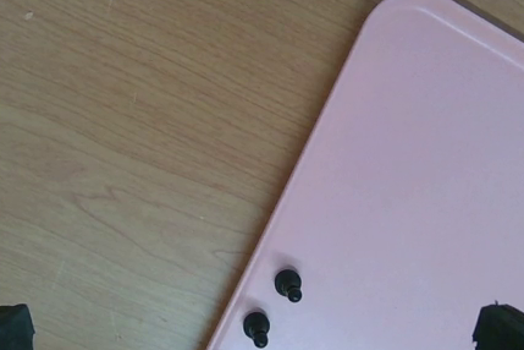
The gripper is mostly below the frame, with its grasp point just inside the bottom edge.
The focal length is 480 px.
**Question:** How far to the left or right of where the gripper is pointing is the pink tray located at (468, 178)?
**Answer:** 13.1 centimetres to the right

**Question:** Determine if the end effector, advanced 20 centimetres along its pointing direction, would still be short of the black pawn located at (257, 322). Write 1 for yes and 0 for no.
**Answer:** 0

**Question:** How far is the pink tray located at (468, 178) in front of your fingers, counting only the gripper's forward direction?
**Answer:** About 18.9 centimetres

